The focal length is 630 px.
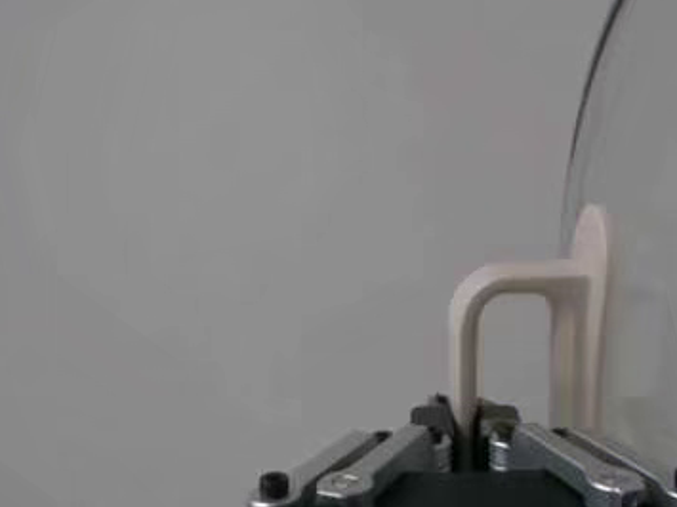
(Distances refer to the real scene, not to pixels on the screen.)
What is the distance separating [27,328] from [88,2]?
0.314 meters

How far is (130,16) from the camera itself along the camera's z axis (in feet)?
1.893

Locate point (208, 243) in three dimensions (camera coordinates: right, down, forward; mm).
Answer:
(-116, -9, 597)

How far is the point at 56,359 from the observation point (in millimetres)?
661

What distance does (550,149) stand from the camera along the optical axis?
0.512 m

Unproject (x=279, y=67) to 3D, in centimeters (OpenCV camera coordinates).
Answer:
(-4.8, -15.8, 54.9)

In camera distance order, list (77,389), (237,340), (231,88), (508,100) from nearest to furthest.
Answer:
(508,100), (231,88), (237,340), (77,389)

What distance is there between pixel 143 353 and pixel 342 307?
20.4 cm

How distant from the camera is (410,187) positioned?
54.5 centimetres

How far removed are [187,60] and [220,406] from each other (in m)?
0.324

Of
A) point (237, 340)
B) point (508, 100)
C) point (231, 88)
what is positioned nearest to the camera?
point (508, 100)

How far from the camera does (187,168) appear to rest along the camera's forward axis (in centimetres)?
58.7

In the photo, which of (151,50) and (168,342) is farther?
(168,342)

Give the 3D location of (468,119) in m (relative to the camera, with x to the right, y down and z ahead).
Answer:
(0.110, -0.113, 0.522)

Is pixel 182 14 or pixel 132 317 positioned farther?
pixel 132 317

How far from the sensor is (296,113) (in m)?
0.553

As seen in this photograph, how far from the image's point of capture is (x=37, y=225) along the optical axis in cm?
63.2

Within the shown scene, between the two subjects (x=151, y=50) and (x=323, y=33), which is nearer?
(x=323, y=33)

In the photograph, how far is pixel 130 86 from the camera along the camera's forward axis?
59.2 centimetres

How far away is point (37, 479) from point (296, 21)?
0.538m

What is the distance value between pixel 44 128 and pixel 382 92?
0.316 m

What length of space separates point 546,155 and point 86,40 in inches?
16.39

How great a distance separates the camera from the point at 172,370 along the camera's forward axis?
0.634m
